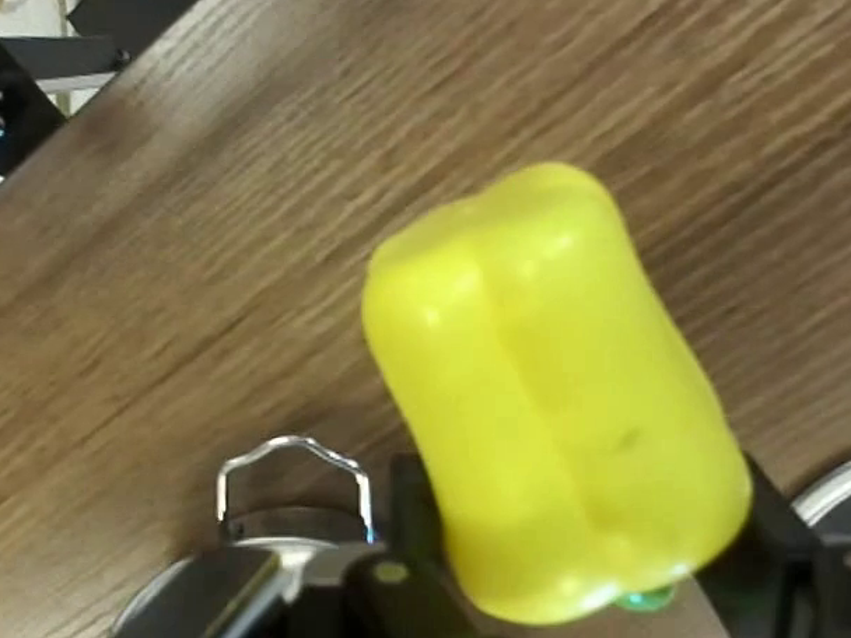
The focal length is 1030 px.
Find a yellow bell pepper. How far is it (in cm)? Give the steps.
Location: (553, 392)
Edges: (460, 200), (635, 595)
Span in pixels = √((635 - 460)² + (595 - 200)²) = 432 px
Physical span ≈ 6.5 cm
Depth = focal length × physical span / span in pixels = 1030 × 6.5 / 432 = 15.5 cm
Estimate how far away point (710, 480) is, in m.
0.15
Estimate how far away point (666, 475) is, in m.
0.15
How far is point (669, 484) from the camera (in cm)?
14.7
